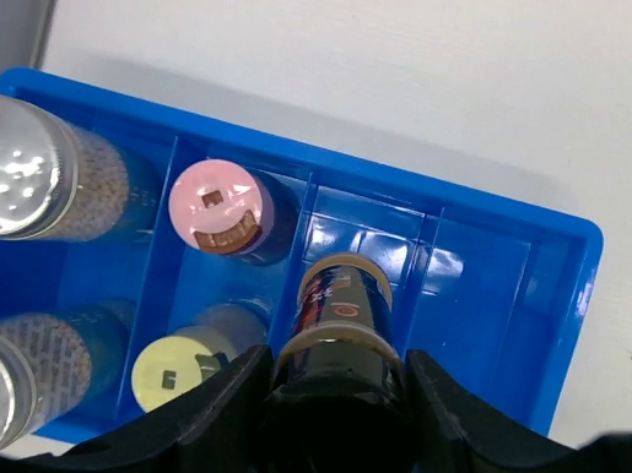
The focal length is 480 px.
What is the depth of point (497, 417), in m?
0.088
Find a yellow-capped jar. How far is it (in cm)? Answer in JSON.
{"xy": [173, 373], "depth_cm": 24.2}
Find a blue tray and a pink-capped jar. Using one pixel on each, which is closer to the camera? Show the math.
Blue tray: at (570, 244), depth ≈ 29.2 cm
Pink-capped jar: at (221, 207), depth ≈ 23.7 cm
Compare the depths: 23.7 < 29.2
Answer: pink-capped jar
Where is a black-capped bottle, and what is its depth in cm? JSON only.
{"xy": [342, 305], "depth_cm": 14.9}
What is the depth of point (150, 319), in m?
0.314
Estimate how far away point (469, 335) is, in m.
0.356
